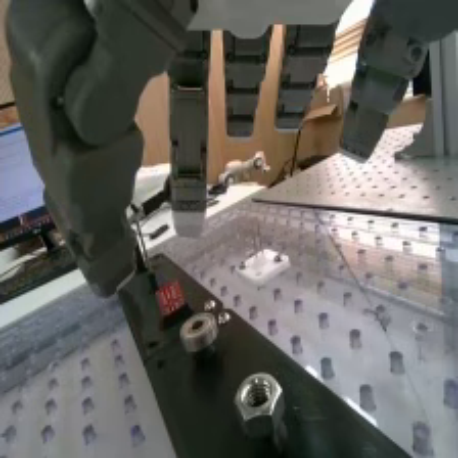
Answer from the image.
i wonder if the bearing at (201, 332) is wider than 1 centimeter yes
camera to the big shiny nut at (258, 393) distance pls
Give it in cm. about 12.0 centimeters
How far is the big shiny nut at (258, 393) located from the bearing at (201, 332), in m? about 0.056 meters
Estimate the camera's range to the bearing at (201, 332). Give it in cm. about 16.6 centimeters
